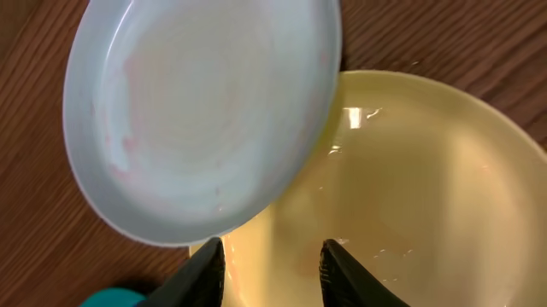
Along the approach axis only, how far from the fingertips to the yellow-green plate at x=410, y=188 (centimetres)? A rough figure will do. About 5 cm
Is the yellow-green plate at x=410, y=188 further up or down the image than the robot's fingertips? Up
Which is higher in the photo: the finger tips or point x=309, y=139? Point x=309, y=139
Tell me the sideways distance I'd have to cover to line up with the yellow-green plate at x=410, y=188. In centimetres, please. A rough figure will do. 7 cm right
